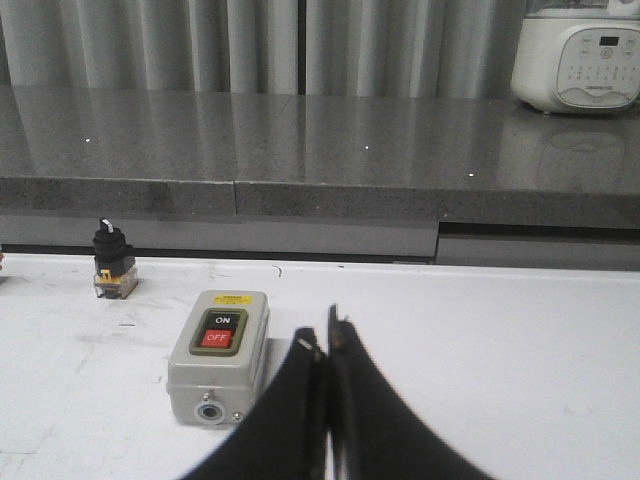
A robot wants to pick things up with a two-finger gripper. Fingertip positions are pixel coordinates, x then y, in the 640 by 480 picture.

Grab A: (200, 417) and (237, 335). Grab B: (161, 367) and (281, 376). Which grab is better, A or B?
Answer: B

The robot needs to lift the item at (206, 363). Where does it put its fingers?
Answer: [[167, 352], [284, 360]]

